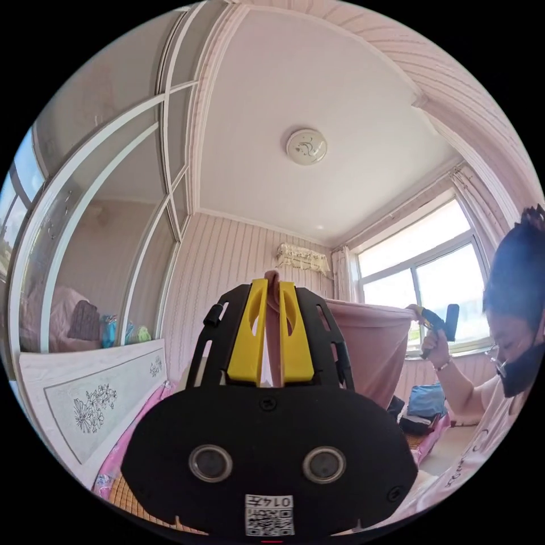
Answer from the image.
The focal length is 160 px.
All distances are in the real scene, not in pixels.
I'd like to know the distance between the point at (157, 305) and the point at (210, 144).
=> 2.07 m
In this picture, how far from the camera is the point at (210, 144)?
=> 1.33 m
camera-to-point at (346, 296) minus camera-to-point at (201, 176)?
=> 0.92 m
How far away from the viewer does the point at (314, 223) sit?
=> 2.81 m
What's the camera's distance to the point at (248, 208)?
=> 2.44 m
Is the point at (157, 305) farther from the camera than the point at (276, 223)?
=> no
